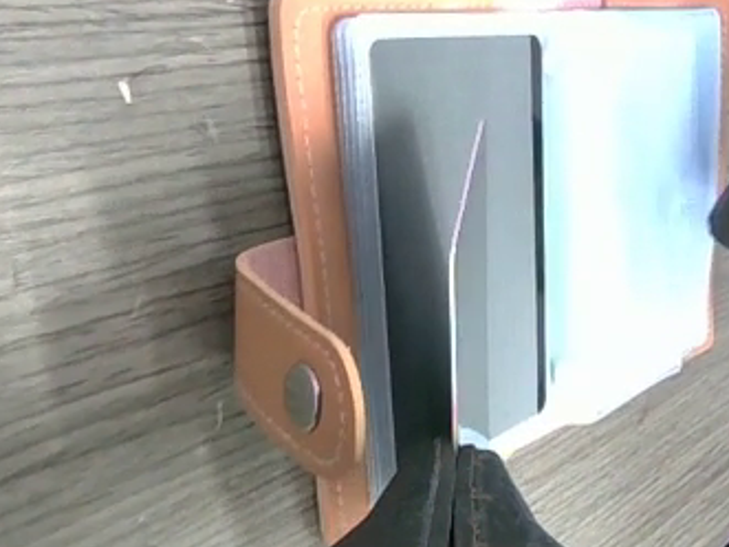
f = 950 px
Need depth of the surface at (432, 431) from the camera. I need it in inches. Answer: ~7.6 inches
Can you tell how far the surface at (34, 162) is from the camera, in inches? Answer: ~5.5 inches
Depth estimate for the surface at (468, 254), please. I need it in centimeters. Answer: ~19.6 centimeters
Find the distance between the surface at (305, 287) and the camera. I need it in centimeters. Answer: ~17.2 centimeters
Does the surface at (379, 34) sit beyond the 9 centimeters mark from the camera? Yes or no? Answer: Yes
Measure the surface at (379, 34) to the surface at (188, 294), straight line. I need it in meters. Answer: ~0.058 meters
